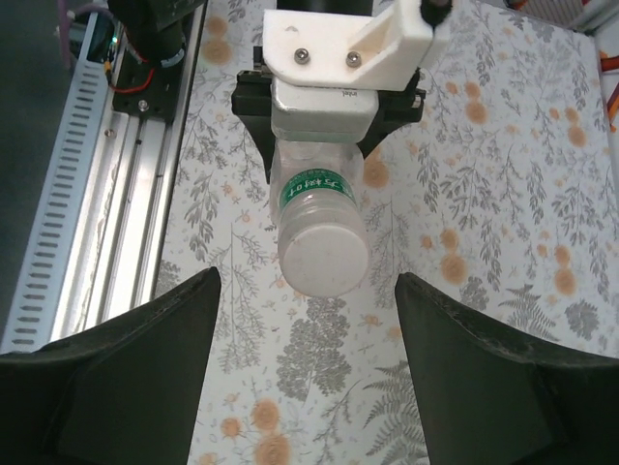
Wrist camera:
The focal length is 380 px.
how far in front of the tool tip is the metal rail @ (97, 194), along the approach
In centimetres, please. -> about 22.4 cm
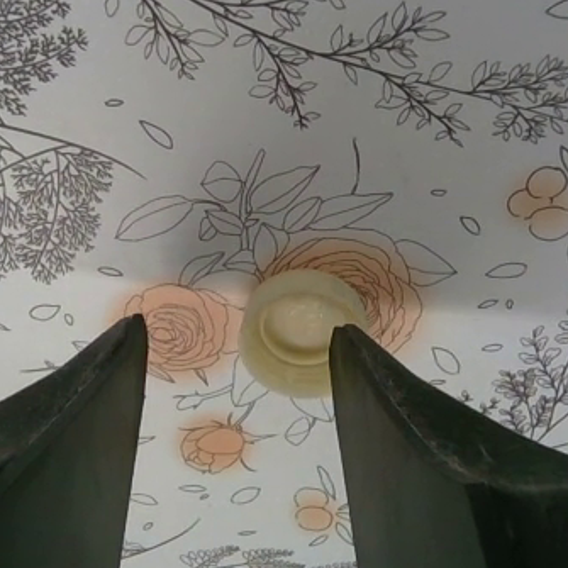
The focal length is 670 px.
how far in front of the tool tip is the cream cap @ (304, 328), along the approach
In centimetres, please. -> about 0.6 cm
